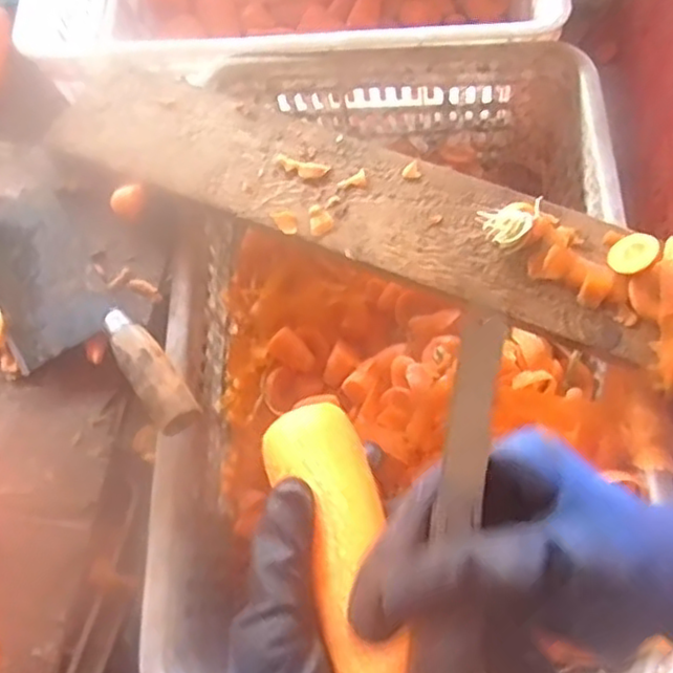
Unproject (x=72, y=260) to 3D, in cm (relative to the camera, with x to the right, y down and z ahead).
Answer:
(-20.4, -6.0, 57.2)

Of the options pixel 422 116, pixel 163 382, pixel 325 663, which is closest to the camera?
pixel 325 663

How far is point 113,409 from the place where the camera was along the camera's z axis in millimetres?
537

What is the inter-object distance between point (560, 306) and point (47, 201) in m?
0.417

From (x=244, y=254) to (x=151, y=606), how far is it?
0.323 metres

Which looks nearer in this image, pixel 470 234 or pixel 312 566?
pixel 312 566

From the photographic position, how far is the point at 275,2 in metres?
0.936

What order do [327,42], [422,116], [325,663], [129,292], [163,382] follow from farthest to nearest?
[422,116] > [327,42] > [129,292] > [163,382] > [325,663]

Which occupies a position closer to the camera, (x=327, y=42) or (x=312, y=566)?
(x=312, y=566)

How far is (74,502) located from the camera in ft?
1.701

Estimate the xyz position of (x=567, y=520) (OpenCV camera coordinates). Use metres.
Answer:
(0.083, 0.065, 0.258)

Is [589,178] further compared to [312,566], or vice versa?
[589,178]

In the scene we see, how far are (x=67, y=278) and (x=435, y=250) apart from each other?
283 millimetres

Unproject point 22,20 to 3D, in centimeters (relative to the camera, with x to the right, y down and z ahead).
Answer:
(-29.2, -29.6, 66.8)

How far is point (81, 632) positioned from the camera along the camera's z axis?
1.656 feet

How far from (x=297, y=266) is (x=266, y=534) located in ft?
1.288

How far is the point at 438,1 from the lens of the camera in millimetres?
903

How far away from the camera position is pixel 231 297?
68.9 centimetres

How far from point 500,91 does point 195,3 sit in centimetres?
47.6

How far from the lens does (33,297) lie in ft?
1.844

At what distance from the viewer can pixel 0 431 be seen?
53.0cm

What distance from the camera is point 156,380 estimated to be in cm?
50.8

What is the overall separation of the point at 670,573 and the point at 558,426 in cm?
28.0
